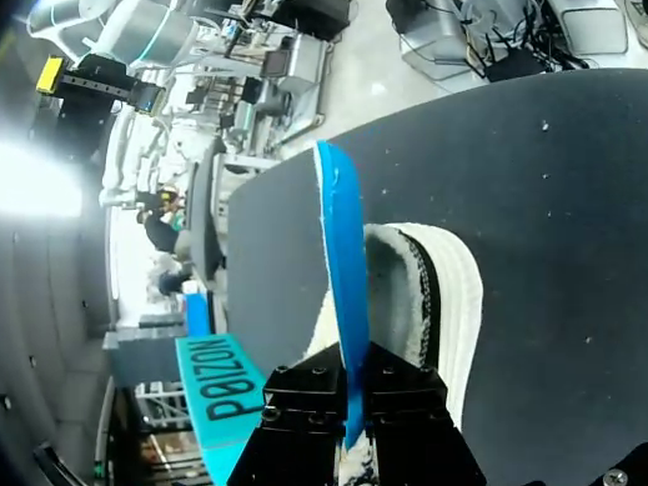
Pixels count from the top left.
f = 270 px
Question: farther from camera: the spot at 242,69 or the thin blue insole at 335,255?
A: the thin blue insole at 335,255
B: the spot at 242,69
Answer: B

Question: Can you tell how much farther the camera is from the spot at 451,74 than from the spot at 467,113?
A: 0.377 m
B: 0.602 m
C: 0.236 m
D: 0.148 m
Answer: B

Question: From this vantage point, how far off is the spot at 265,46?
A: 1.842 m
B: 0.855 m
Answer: A

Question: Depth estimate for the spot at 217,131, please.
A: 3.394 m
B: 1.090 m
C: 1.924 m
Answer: A

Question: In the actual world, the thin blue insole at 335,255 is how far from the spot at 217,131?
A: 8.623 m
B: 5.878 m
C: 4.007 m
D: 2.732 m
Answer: C

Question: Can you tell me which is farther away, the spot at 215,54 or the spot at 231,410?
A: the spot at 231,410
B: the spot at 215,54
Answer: B

